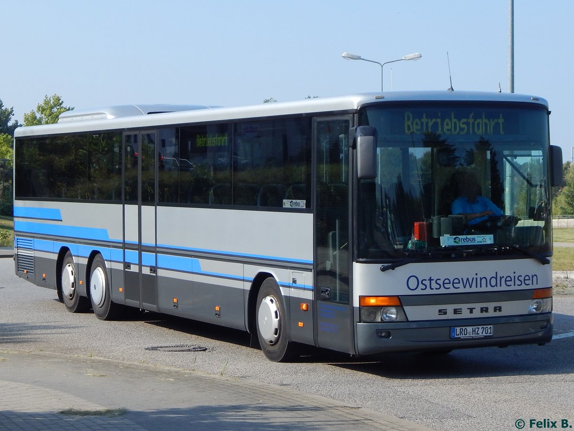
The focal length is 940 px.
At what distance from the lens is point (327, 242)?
406 inches

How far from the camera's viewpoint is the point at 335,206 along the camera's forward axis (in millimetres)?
10195

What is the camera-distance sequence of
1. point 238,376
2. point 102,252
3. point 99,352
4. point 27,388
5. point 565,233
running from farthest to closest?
point 565,233
point 102,252
point 99,352
point 238,376
point 27,388

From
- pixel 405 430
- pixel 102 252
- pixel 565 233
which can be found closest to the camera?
pixel 405 430

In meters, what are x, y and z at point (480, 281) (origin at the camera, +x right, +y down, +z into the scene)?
(2.09, 0.71, 10.13)

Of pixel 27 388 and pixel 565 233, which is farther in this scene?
pixel 565 233

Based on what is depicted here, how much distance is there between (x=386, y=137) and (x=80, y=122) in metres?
8.08

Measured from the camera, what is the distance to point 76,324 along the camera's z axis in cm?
1512

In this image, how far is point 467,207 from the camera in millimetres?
10047

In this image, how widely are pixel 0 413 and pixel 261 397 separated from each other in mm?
2339

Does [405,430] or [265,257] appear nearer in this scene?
[405,430]

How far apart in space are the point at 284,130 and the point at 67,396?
4260 mm

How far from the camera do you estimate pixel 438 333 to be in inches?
391

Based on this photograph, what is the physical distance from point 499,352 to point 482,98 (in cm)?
362

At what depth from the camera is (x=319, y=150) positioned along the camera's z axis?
10492 mm

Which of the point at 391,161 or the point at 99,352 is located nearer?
the point at 391,161

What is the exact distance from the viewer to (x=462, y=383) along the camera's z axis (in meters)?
9.83

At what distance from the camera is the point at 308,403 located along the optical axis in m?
8.33

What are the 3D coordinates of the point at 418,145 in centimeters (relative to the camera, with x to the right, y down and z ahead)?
(140, -74, 992)

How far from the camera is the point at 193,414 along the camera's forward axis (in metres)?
7.66

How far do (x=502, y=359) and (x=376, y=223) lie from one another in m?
2.95

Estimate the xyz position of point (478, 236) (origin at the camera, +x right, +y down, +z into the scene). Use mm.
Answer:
(2074, 225, 10133)

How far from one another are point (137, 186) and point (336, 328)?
5374 millimetres
